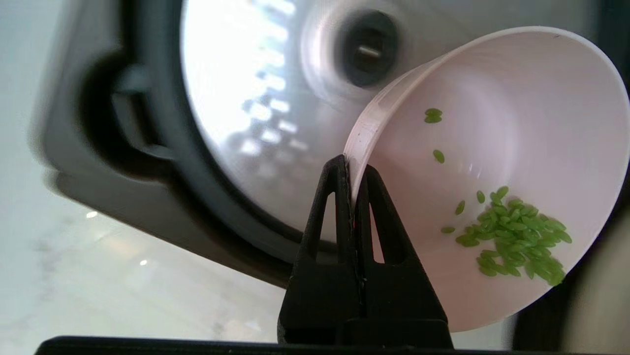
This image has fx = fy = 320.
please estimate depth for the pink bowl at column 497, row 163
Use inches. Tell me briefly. Looks like 7.1 inches.
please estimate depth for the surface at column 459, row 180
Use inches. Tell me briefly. Looks like 7.2 inches.
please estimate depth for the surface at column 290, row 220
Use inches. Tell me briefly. Looks like 7.3 inches.
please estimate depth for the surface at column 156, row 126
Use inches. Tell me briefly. Looks like 6.3 inches.
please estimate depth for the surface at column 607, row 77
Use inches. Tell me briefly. Looks like 4.8 inches.
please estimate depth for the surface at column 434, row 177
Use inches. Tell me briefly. Looks like 7.2 inches.
